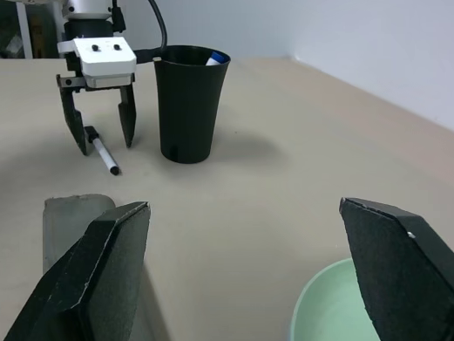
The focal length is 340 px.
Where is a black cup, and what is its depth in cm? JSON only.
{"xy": [181, 92], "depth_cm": 32.3}
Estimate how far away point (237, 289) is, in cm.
24.2
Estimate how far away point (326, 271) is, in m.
0.216
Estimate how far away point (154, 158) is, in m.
0.378
